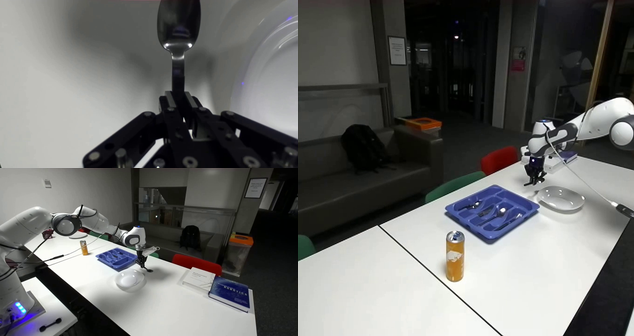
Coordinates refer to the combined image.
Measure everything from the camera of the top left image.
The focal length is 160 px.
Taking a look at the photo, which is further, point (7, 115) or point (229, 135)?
point (7, 115)

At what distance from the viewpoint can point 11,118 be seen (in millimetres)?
241

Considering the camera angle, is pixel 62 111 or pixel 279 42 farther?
pixel 62 111

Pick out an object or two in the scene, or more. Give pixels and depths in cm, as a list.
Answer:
- spoon [179,25]: 14.7 cm

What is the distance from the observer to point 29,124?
24.2cm

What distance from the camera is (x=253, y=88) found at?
0.204 meters

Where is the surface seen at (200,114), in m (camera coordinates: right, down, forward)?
(0.041, 0.023, 0.120)

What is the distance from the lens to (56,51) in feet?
0.685

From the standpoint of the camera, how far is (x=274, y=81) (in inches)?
7.87

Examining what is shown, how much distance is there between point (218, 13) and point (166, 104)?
12.7 cm

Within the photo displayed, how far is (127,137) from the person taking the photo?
9.8 cm

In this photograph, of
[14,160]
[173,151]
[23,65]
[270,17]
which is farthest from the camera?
[14,160]

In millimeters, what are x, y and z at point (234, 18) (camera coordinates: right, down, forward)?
(101, -75, 184)

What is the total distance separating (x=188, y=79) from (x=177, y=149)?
0.139m

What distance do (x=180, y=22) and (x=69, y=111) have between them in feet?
0.635

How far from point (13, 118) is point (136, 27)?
0.753ft

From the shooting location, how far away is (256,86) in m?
0.203

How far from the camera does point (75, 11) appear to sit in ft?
0.636
